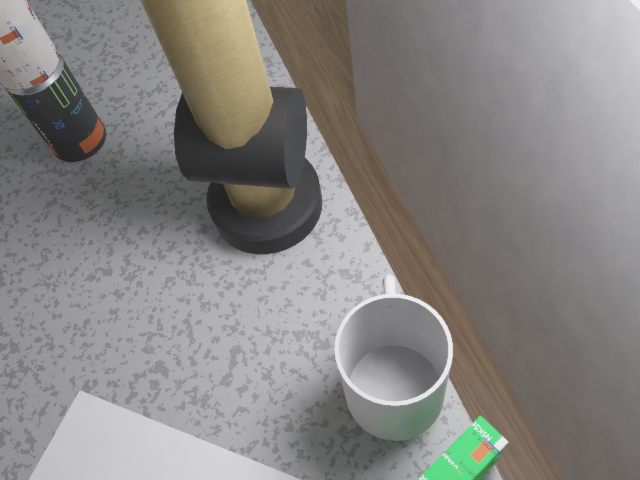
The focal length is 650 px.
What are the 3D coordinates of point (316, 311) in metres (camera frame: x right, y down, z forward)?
(-0.003, 0.069, 0.629)

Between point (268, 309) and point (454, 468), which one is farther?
point (268, 309)

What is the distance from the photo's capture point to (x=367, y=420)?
528 millimetres

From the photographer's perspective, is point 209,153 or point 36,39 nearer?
point 209,153

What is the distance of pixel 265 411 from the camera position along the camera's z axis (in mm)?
585

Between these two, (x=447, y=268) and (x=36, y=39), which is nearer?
(x=36, y=39)

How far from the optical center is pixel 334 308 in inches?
24.74

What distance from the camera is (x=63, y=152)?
2.414ft

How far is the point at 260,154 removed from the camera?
54.7 cm

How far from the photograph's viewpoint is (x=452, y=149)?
1.129 m

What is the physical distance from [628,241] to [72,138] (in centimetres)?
62.4

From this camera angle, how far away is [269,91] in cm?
53.4

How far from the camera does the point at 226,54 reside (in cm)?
45.9

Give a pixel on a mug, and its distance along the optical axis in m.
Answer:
(394, 364), 0.590 m

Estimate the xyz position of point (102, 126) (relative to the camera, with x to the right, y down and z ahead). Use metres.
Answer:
(-0.254, -0.133, 0.758)

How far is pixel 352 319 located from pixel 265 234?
0.538 ft

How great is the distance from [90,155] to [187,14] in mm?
379

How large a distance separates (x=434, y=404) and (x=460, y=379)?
0.901 m
